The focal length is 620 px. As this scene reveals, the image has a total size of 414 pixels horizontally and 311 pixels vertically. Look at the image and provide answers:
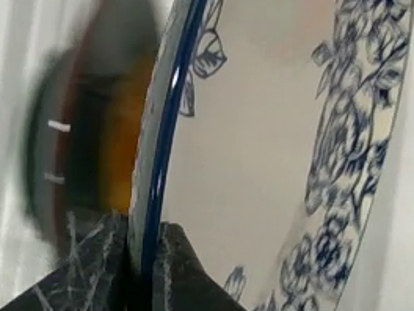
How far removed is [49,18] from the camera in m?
0.52

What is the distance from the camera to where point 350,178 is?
0.789 feet

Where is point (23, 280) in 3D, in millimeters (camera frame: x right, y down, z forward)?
(-152, 103, 501)

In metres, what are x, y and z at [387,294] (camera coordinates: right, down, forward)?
(0.142, 0.109, 0.493)

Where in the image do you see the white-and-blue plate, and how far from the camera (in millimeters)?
(292, 94), 193 millimeters

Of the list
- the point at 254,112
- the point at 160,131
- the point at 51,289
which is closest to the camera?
the point at 51,289

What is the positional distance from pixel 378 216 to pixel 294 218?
1.008 feet

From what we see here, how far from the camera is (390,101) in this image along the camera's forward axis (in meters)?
0.25

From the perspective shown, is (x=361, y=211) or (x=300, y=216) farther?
(x=361, y=211)

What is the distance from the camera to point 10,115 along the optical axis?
1.691ft

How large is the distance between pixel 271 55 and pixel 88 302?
106 millimetres

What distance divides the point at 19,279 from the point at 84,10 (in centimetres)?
23.2

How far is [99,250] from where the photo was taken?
114mm

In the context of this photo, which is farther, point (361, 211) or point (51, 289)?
point (361, 211)

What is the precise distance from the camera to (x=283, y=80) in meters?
0.19

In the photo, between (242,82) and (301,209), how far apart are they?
0.07 meters

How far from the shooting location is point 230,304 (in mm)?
91

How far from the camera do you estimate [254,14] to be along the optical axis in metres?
0.16
